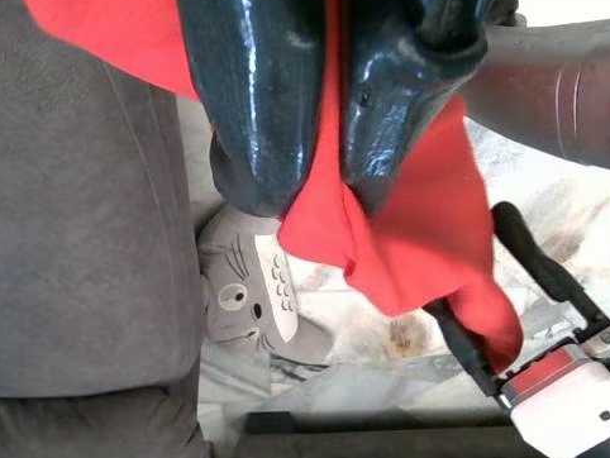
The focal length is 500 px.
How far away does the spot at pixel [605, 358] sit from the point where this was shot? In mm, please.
245 mm
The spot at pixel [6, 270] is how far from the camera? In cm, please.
49.0 cm
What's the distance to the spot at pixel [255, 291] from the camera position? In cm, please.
102.1 cm
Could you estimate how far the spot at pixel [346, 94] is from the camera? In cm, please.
6.4 cm
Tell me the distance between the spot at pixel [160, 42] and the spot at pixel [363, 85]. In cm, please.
3.7 cm
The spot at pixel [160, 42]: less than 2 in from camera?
No
